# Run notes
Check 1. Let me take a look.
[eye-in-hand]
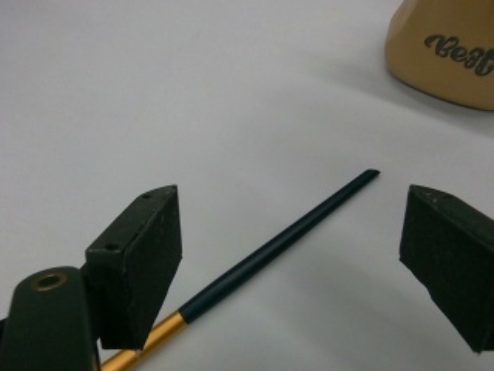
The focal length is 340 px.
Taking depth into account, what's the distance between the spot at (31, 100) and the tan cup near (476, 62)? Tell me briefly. Roughly 24.9 cm in a straight line.
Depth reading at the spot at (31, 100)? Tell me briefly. 21.6 cm, roughly.
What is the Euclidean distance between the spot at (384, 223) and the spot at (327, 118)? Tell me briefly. 6.6 cm
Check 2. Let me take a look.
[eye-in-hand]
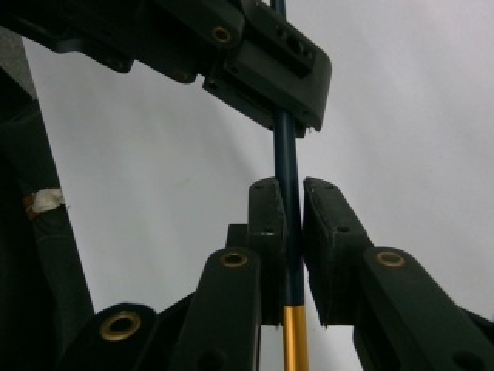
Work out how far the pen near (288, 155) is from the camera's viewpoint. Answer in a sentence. The depth is 9.6 cm.
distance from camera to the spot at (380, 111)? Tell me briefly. 18.5 cm, roughly.
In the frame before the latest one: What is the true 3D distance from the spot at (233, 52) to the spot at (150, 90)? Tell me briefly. Best guess: 5.9 cm.
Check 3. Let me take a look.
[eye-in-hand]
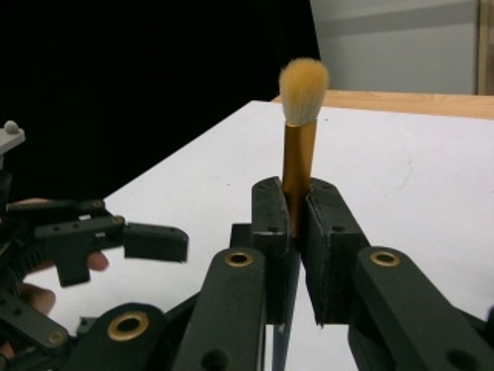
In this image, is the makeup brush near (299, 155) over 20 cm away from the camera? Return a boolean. false
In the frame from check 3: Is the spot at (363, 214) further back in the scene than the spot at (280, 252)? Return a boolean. true
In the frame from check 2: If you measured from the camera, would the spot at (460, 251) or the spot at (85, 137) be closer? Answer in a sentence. The spot at (460, 251) is nearer.
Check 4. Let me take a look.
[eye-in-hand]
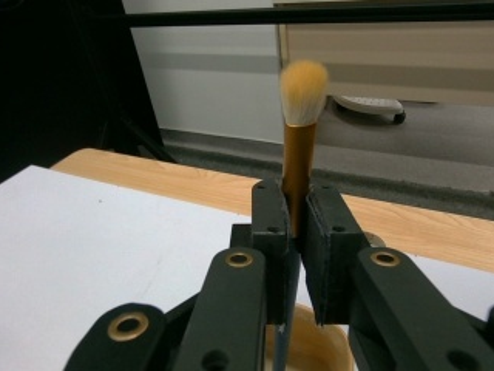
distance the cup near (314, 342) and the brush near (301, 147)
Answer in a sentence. That's roughly 18.3 cm.
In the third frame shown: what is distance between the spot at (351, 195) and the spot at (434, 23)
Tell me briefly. Roughly 126.6 cm.
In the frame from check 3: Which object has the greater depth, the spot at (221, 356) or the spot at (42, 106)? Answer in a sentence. The spot at (42, 106) is further.
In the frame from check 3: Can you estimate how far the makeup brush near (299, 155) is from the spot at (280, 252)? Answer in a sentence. I'd say 2.8 cm.
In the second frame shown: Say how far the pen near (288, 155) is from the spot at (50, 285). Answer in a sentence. That's roughly 27.4 cm.
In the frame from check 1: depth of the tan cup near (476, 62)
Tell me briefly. Roughly 14.7 cm from the viewpoint.
